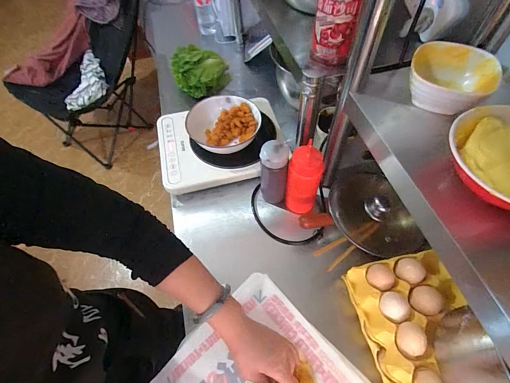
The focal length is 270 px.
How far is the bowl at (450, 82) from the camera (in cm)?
39.0
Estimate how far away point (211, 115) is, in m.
0.638
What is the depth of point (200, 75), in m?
0.810
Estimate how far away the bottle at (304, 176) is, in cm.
53.6
